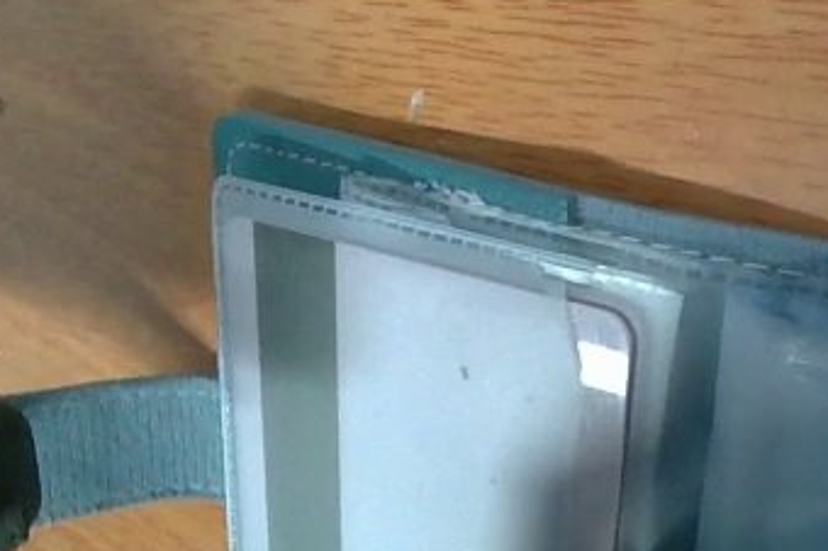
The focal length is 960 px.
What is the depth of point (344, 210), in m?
0.108
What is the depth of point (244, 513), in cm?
12.6
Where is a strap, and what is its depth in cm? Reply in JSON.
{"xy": [137, 432], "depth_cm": 12.1}
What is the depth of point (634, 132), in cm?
9.2
